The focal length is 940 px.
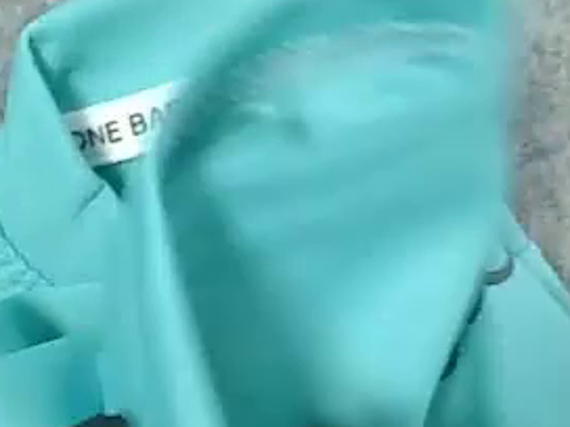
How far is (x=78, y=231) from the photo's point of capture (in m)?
0.141

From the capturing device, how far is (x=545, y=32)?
0.194 metres

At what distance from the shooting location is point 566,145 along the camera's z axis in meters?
0.193

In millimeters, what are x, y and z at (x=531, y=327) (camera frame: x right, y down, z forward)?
(38, 18, 152)

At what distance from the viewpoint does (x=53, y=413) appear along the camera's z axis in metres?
0.136

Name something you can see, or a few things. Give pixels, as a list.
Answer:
- teal shirt (340, 164)

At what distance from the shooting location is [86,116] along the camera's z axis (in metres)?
0.147

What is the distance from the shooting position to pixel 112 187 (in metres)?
0.145

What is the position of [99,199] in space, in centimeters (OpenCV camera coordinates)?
(-2.8, -0.2, 14.0)

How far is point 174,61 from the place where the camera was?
0.495 feet

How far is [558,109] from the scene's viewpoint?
7.61 inches
